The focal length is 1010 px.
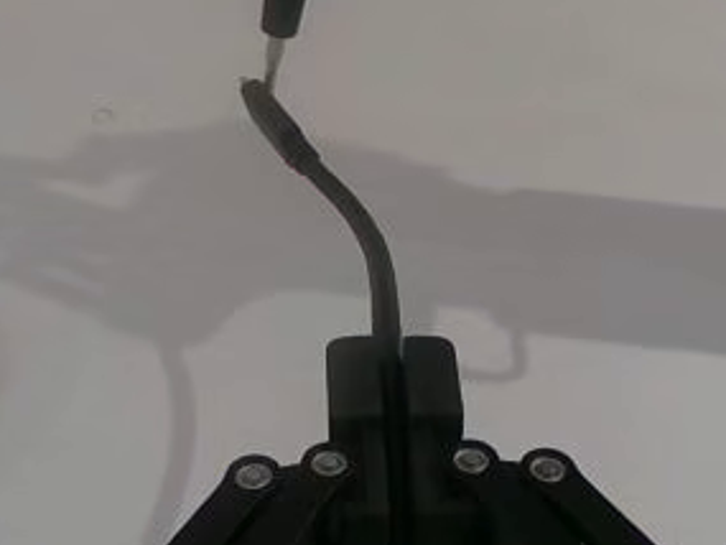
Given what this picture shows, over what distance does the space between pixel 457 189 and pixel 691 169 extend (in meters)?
0.08

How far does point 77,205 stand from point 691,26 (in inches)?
10.11

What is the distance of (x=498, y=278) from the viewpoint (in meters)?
0.30

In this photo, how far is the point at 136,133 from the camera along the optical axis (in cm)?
35.0

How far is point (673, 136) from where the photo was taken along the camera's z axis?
0.36 m

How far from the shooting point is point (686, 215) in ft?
1.06

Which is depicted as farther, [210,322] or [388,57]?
[388,57]

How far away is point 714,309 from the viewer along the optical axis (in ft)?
0.96

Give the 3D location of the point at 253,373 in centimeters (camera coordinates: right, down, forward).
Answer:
(-3.0, 2.8, 27.6)

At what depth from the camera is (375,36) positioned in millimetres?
400

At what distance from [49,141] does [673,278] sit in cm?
21.2

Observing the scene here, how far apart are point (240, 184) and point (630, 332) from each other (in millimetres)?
133

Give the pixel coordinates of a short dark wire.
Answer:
(350, 222)

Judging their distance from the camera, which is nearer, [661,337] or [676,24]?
[661,337]

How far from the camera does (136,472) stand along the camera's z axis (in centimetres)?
25.3

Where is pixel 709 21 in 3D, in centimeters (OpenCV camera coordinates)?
(14.4, -10.4, 41.6)

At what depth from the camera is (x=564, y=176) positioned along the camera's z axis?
1.106 ft
